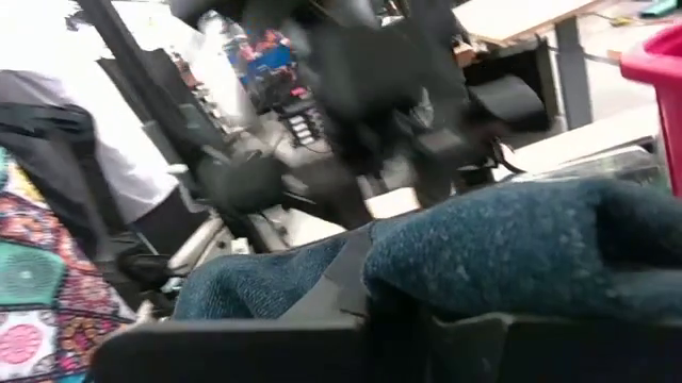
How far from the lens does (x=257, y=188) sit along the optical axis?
219 mm

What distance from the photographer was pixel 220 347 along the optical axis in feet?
0.115

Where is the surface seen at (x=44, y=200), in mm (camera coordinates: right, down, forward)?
(-2055, 51, 2370)

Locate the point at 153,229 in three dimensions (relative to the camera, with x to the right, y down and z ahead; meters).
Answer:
(-1.734, 0.335, 3.191)

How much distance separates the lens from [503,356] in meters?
0.041

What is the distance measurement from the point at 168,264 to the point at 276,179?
1.872ft

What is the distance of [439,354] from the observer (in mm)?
61

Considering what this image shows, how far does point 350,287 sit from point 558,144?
67.4 centimetres

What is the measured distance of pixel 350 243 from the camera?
0.090 m

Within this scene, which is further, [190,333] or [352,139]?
[352,139]

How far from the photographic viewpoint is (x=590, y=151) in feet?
1.799

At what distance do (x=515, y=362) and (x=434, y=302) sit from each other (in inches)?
0.90

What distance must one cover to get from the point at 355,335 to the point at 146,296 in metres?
0.758

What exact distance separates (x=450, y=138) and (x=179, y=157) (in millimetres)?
437

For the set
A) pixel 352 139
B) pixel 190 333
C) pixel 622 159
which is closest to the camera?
pixel 190 333

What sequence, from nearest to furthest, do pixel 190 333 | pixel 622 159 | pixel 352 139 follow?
pixel 190 333 → pixel 352 139 → pixel 622 159

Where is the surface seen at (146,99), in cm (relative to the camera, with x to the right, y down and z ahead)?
(-27.3, -13.2, 48.1)

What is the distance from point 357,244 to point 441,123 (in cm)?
14.8

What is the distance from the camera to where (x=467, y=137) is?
22.0cm

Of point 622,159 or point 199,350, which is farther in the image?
point 622,159

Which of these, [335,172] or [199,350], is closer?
[199,350]

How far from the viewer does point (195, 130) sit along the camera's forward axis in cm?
51.8

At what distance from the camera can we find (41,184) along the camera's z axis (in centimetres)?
240.0
